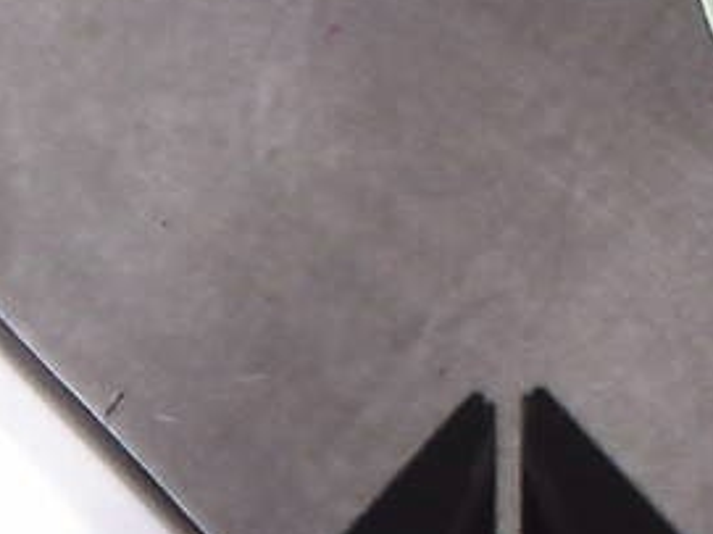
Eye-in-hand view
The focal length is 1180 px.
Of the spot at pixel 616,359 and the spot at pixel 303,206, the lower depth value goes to the spot at pixel 616,359.
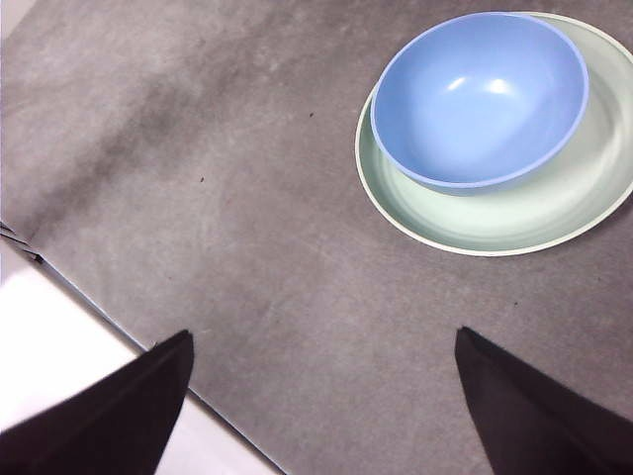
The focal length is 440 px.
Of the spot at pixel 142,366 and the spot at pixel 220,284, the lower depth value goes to the spot at pixel 142,366.
